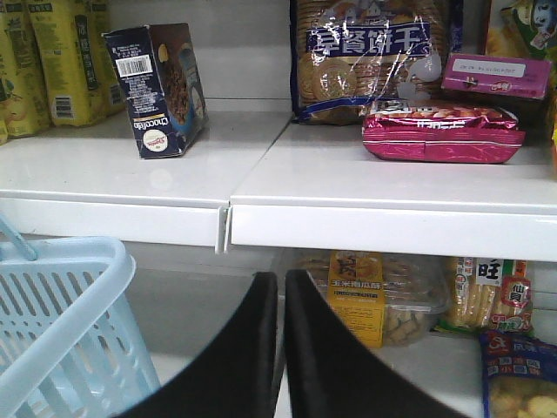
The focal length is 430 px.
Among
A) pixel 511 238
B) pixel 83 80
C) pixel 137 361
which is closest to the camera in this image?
pixel 511 238

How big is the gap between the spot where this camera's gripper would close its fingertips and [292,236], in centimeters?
17.8

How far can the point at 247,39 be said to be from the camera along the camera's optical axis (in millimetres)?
606

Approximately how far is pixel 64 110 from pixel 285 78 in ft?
0.977

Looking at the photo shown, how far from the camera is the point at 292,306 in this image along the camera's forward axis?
3.80 inches

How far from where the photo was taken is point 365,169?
0.360 m

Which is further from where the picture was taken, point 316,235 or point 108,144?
point 108,144

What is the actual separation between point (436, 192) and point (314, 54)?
0.892 feet

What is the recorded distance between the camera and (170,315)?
0.679m

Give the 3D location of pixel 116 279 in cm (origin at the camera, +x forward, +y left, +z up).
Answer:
(28.5, 10.7, -5.5)

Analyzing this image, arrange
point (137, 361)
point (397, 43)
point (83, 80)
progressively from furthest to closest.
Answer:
point (83, 80)
point (397, 43)
point (137, 361)

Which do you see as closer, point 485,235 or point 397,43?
point 485,235

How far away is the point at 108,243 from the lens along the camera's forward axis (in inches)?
12.79

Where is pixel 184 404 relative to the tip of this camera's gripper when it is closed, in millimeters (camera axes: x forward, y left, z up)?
(-61, 13, 2)

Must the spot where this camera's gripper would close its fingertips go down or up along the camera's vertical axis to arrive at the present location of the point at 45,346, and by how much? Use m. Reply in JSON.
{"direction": "down", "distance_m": 0.051}

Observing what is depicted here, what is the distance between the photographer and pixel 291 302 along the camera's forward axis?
98mm

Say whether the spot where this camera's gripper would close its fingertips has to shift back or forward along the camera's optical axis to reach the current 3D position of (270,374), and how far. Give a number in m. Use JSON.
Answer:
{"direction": "back", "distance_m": 0.050}

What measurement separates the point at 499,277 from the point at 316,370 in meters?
0.596

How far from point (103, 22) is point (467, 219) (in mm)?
554

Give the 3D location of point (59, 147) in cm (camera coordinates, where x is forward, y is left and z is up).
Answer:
(48.1, 24.2, 5.4)

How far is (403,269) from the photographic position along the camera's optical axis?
2.004 ft

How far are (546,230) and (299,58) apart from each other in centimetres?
34.8

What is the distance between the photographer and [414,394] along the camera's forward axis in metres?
0.065

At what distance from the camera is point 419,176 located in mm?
335

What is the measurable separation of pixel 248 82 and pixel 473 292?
43.3 centimetres

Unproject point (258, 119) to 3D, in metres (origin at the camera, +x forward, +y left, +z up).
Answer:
(0.589, 0.026, 0.105)

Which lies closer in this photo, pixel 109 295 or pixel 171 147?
pixel 109 295
